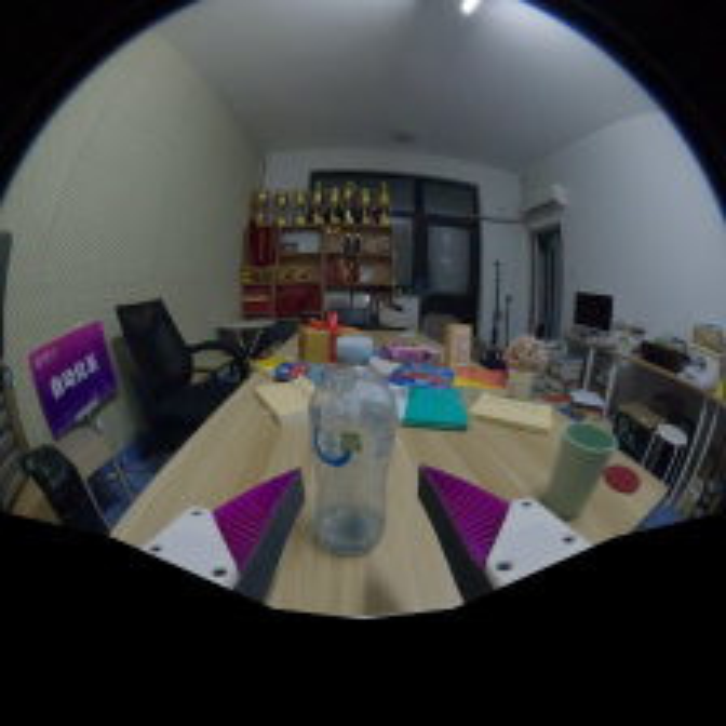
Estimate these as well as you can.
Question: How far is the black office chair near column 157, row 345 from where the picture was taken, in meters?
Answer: 1.237 m, roughly.

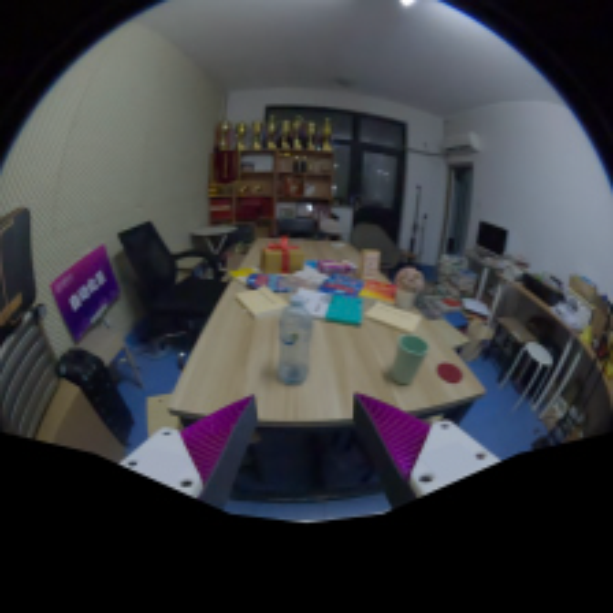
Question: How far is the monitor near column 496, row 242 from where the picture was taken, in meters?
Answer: 2.185 m, roughly.

